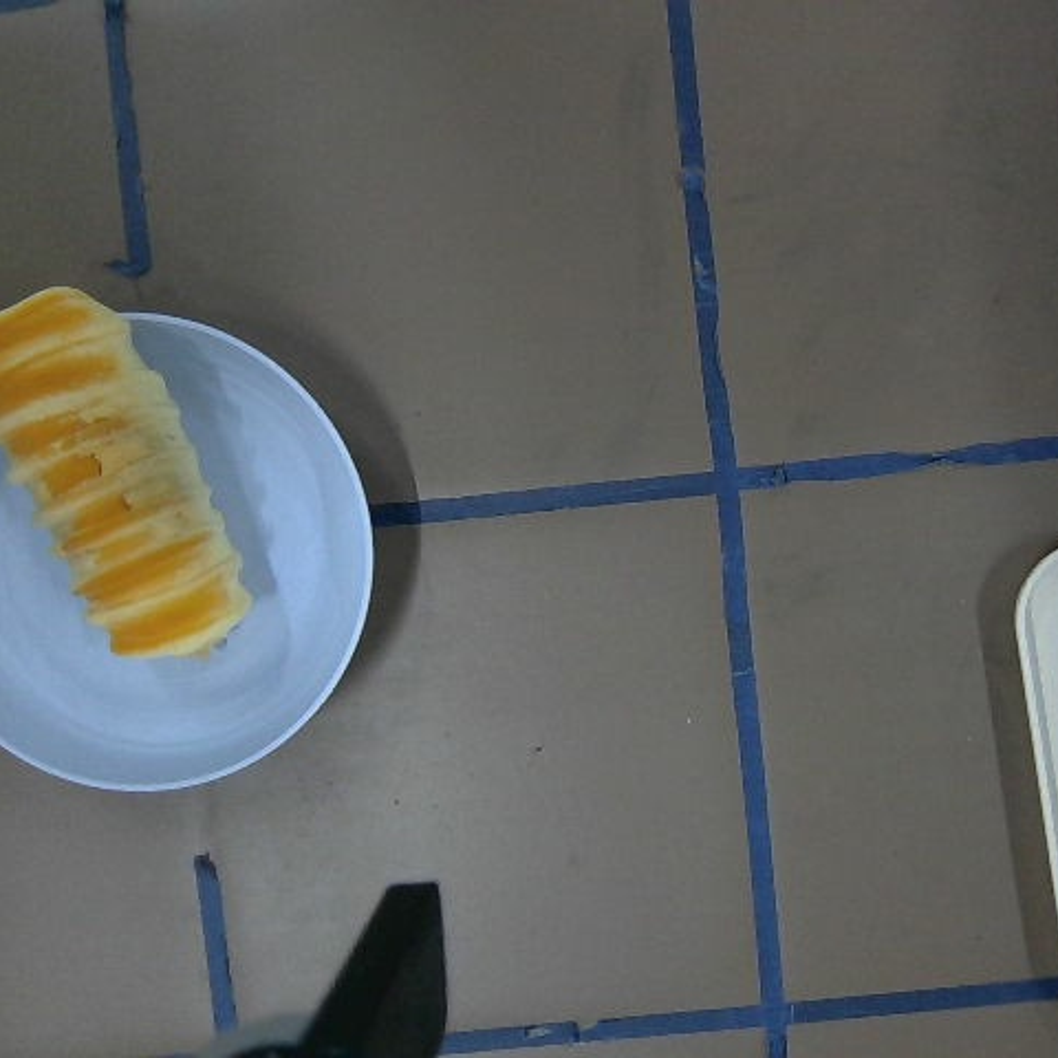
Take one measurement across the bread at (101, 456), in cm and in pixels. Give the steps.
True size ~ 15.2 cm
Edges: (16, 305), (211, 648)
Size in the image = sqrt((211 - 16)**2 + (648 - 305)**2) = 395 px
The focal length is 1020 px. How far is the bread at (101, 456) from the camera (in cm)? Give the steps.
Depth = focal length * true size / size in the image = 1020 * 15.2 / 395 = 39.3 cm
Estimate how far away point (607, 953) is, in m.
0.45
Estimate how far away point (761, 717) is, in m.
0.45
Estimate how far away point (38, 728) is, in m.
0.43
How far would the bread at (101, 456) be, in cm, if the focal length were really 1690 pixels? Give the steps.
Depth = focal length * true size / size in the image = 1690 * 15.2 / 395 = 65.0 cm
